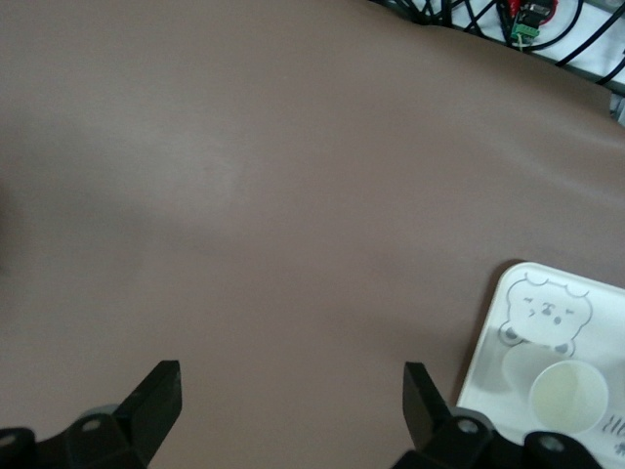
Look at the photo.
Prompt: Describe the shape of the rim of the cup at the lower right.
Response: The rim of the cup is round.

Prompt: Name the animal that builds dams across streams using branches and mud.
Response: a beaver

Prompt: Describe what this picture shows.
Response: Two black gripper fingers reach over a plain brownish surface, with a white tray holding a pale cup at the lower right and dark cables at the top right.

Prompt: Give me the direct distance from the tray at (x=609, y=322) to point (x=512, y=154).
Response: 0.230 m

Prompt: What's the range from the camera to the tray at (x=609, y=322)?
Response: 0.443 m

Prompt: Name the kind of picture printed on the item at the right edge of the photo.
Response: a cartoon bear-like animal

